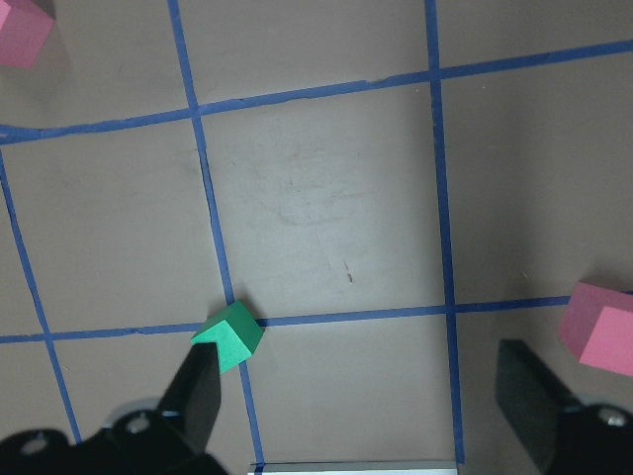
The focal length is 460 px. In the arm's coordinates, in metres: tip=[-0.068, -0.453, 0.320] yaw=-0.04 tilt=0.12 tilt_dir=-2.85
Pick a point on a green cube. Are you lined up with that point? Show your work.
Green cube: pixel (231, 329)
Going straight down, the gripper lands at: (376, 198)
Error right in the image: about -0.144 m
Error up in the image: about -0.126 m
Image right, in the arm's axes = (cos(yaw), sin(yaw)) = (cos(-0.04), sin(-0.04)) = (0.999, -0.040)
Image up, in the arm's axes = (-sin(yaw), cos(yaw)) = (0.040, 0.999)
Move = error right * image right + error up * image up = -0.144 * (0.999, -0.040) + (-0.126) * (0.040, 0.999) = (-0.149, -0.120) m
Goal = tip + move = (-0.068, -0.453) + (-0.149, -0.120) = (-0.217, -0.573) m
Length of the move = sqrt((-0.149)^2 + (-0.120)^2) = 0.191 m
Lined up (within 0.02 m)? 0.191 >= 0.02, so no
